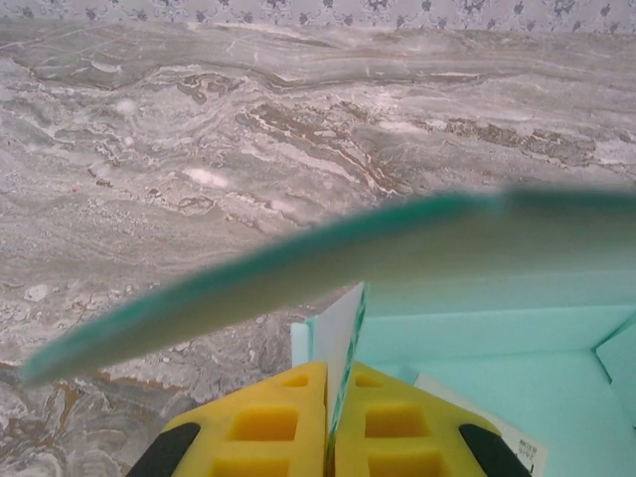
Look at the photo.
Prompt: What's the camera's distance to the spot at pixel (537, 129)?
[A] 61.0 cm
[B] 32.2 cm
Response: [B]

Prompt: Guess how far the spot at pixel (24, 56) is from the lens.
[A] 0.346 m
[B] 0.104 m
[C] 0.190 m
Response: [A]

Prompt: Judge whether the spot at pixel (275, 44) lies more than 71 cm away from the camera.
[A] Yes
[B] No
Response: [B]

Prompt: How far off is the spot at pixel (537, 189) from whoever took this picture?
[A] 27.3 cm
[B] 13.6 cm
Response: [A]

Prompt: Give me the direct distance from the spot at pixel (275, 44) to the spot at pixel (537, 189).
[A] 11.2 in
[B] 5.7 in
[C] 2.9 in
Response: [A]

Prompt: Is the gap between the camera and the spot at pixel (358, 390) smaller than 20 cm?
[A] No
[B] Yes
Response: [B]

